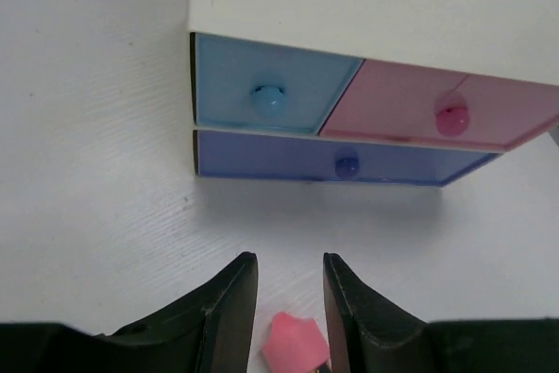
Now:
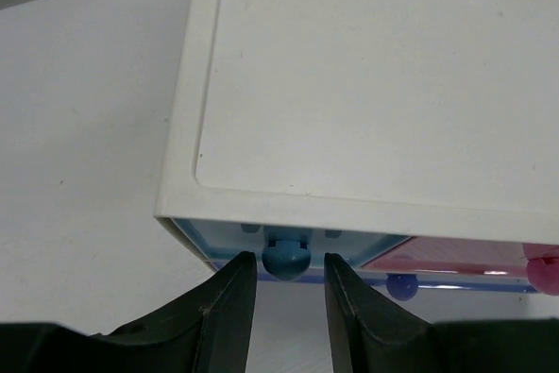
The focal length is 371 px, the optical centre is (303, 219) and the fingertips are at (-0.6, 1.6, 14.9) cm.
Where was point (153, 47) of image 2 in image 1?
out of view
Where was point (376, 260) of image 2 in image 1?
[329, 119]
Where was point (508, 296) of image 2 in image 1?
[426, 191]
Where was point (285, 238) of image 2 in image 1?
[268, 85]
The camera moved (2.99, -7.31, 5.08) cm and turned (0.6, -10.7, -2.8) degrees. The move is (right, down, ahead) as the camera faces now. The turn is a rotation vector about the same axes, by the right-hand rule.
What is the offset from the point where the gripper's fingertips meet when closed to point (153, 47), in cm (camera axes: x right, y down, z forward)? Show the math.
Same point in image 1: out of view, so can't triangulate
Depth ≈ 30.1 cm
Right of the camera ≈ -12.4 cm
Down from the camera ≈ -14.1 cm
From the fingertips = (right, down, depth) - fingertips = (-12.4, -14.1, 30.1) - (-0.6, 1.6, 14.9) = (-11.8, -15.7, 15.2) cm
Would the fingertips close on that exact spot? no
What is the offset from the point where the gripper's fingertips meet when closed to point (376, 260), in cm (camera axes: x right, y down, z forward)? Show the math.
Same point in image 1: (329, 119)
Lens distortion: small
Without the rotation = (329, 119) rotated by (-0.6, 10.7, 2.8) degrees = (405, 123)
Parallax in y = 123 - 260 = -137 px
Pixels from centre = 123 - 219 = -96 px
Depth = (focal length × move down - pixels from centre × move ahead) / parallax = (371 × (-7.31) - (-96) × 5.08) / (-137) = (-2712.01 - (-487.68)) / (-137) = -2224.33 / (-137) = 16.2 cm
Right of the camera = (x - centre x) × depth / focal length = (376 - 303) × 16.2 / 371 = 3.2 cm
Down from the camera = (y - centre y) × depth / focal length = (260 - 219) × 16.2 / 371 = 1.8 cm
From the fingertips = (right, down, depth) - fingertips = (3.2, 1.8, 16.2) - (-0.6, 1.6, 14.9) = (3.8, 0.2, 1.3) cm
Would the fingertips close on that exact spot? maybe
